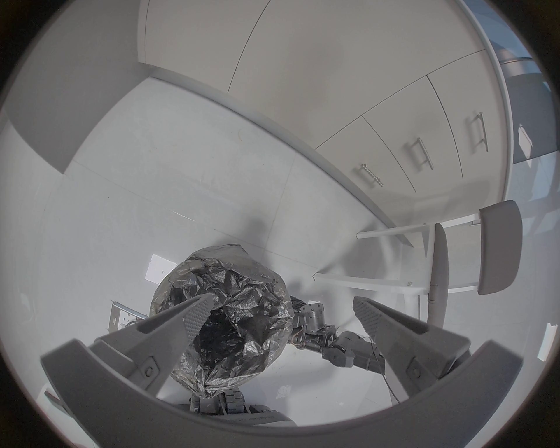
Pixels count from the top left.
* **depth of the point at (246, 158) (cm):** 52
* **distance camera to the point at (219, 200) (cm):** 46
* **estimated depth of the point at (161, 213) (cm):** 36
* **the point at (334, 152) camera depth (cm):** 53
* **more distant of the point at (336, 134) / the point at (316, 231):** point at (316, 231)
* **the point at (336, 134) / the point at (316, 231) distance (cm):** 39
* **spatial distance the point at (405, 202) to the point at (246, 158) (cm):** 77
